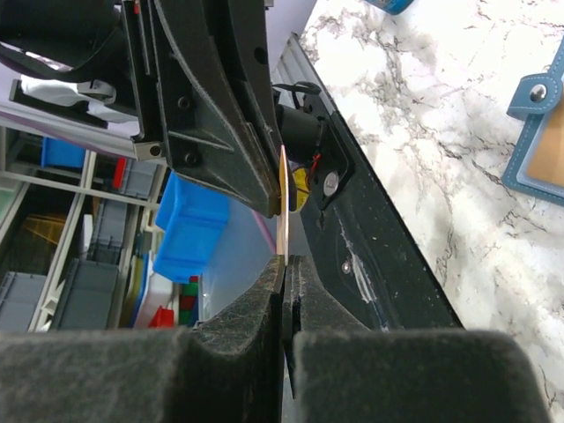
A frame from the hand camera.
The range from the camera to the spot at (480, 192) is 25.0 centimetres.
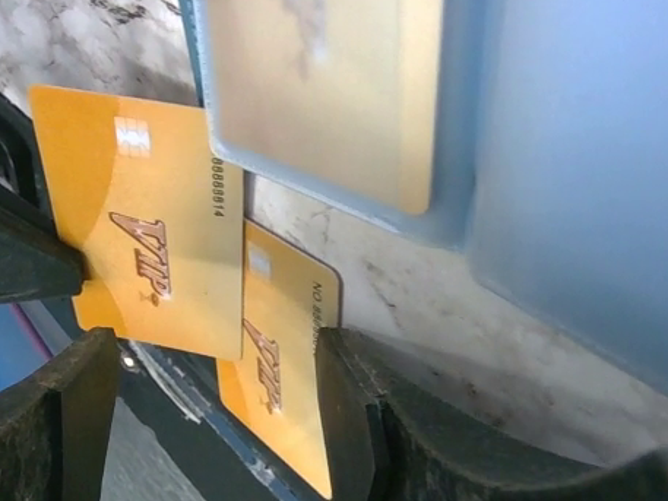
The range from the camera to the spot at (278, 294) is 16.2 centimetres.
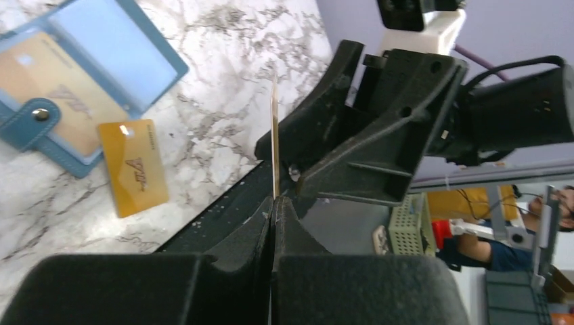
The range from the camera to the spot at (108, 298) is 3.0 centimetres.
